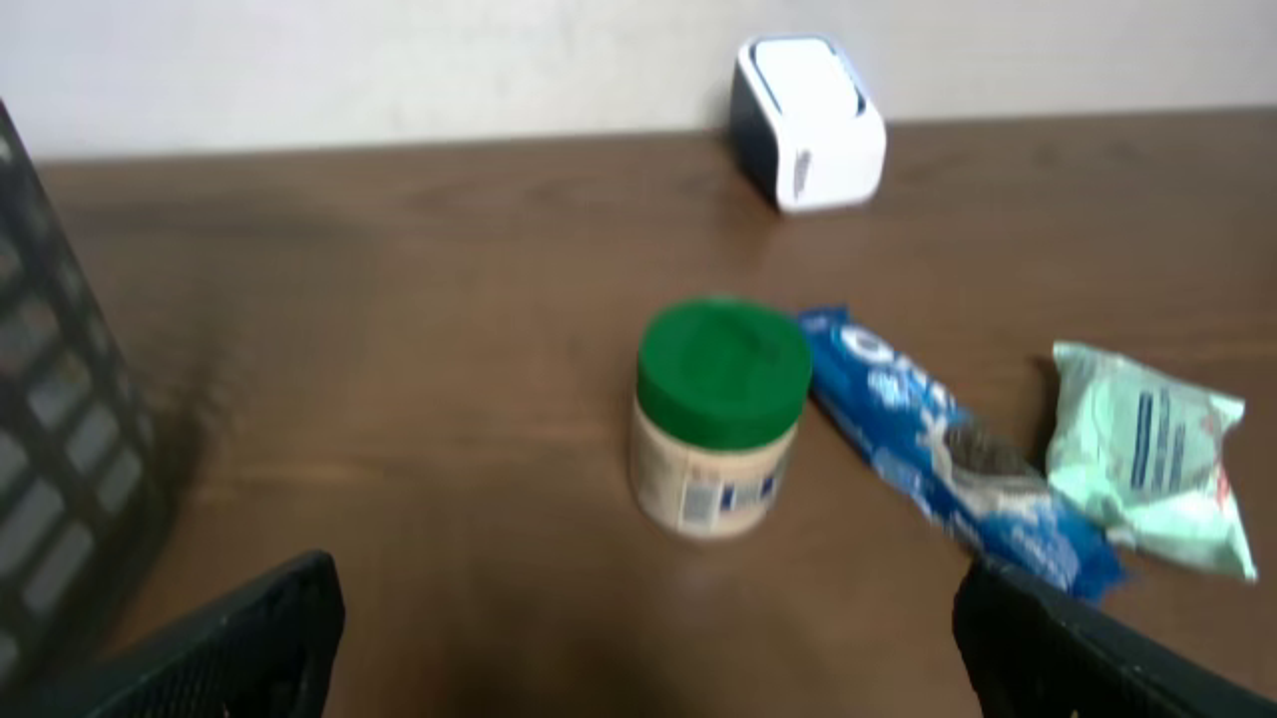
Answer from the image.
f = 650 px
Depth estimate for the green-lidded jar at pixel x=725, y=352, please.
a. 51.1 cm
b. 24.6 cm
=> b
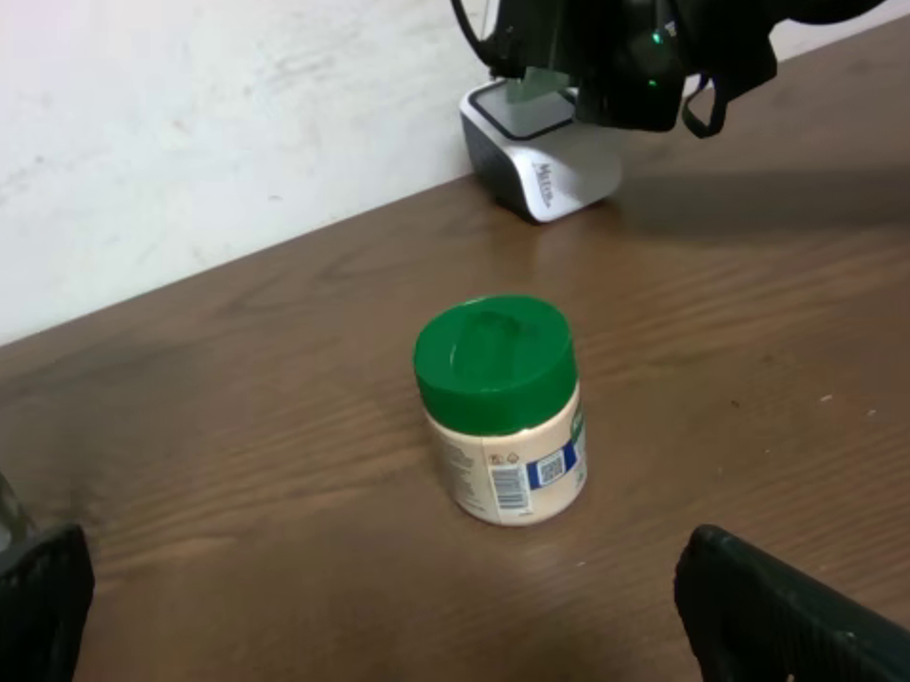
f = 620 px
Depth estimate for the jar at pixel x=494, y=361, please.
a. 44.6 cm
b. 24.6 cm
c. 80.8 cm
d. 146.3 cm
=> b
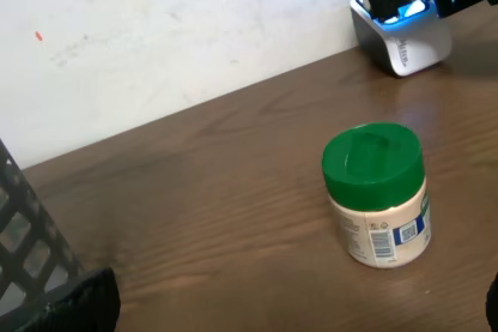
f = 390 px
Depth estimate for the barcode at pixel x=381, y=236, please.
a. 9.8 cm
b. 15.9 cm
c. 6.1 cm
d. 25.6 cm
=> d
